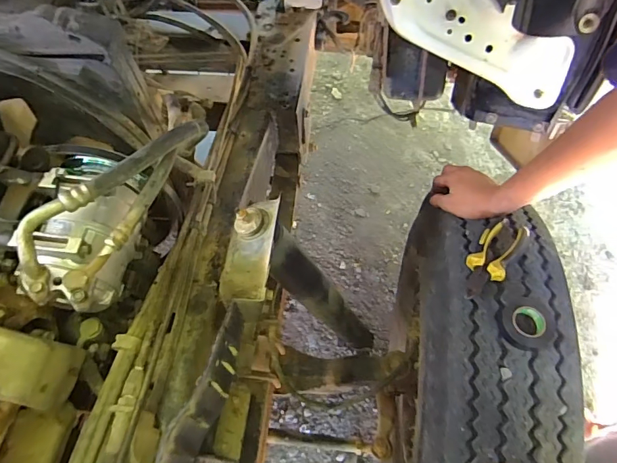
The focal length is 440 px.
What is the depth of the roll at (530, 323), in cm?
54.6
